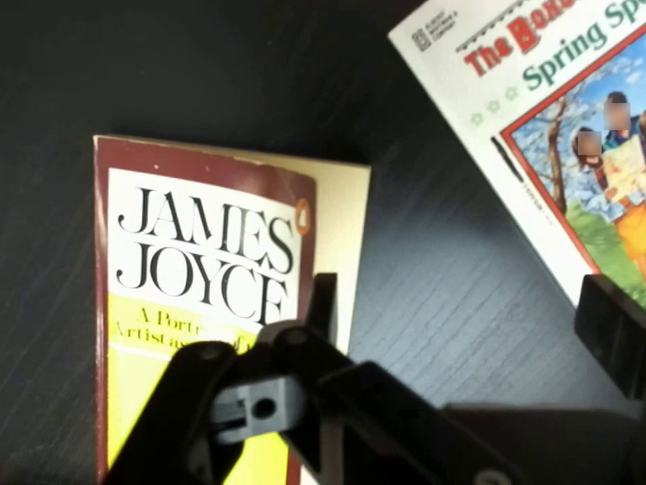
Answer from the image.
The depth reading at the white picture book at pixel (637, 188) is 7 inches.
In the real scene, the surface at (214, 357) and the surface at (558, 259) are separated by 6 inches, point to point.
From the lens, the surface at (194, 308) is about 8 inches away.
